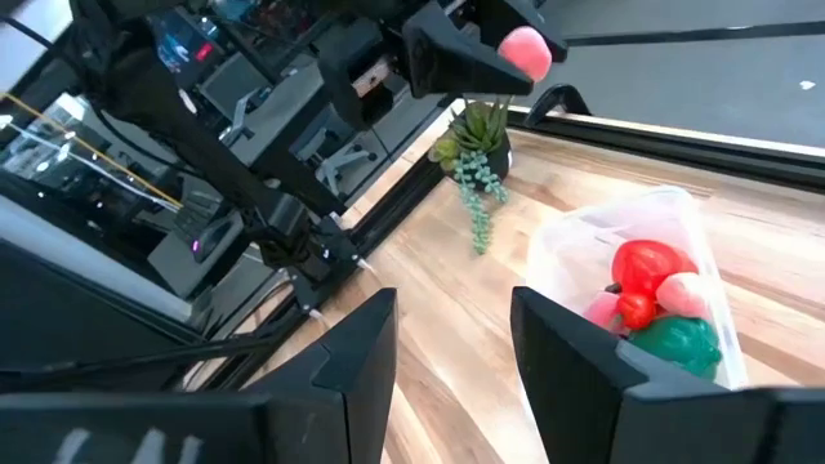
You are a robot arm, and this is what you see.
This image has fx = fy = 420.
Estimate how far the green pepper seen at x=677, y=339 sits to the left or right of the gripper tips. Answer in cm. right by 15.6
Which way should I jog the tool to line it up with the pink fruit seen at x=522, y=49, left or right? right
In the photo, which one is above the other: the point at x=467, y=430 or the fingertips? the fingertips
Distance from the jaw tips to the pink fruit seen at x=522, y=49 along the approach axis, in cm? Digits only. 17.7
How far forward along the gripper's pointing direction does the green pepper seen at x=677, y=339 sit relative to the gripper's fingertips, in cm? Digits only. 13.6
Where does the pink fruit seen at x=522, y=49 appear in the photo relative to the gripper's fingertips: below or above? above
